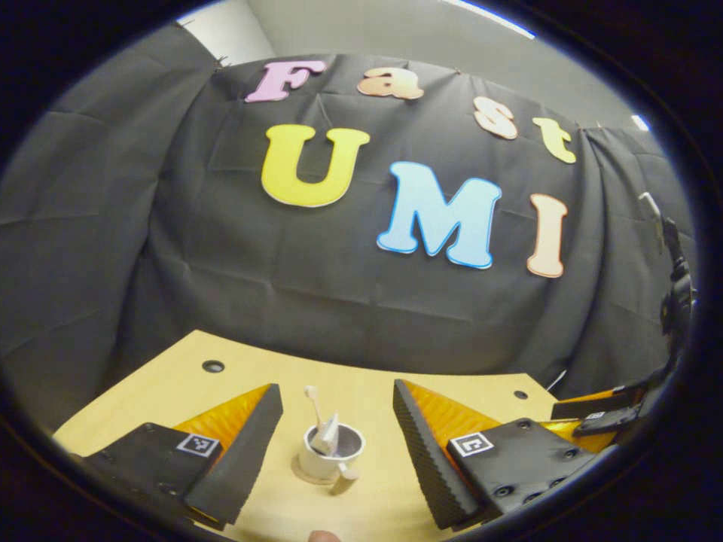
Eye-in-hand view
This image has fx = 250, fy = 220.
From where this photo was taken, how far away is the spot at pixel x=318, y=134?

It's roughly 80.1 cm from the lens.

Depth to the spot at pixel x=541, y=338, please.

Maybe 79.5 cm.

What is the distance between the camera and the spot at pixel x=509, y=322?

79.7 cm or so.

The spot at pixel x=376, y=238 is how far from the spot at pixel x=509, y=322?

Roughly 63.7 cm.

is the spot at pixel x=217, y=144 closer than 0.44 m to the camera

No.

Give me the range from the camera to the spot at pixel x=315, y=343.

82.2 cm, roughly.

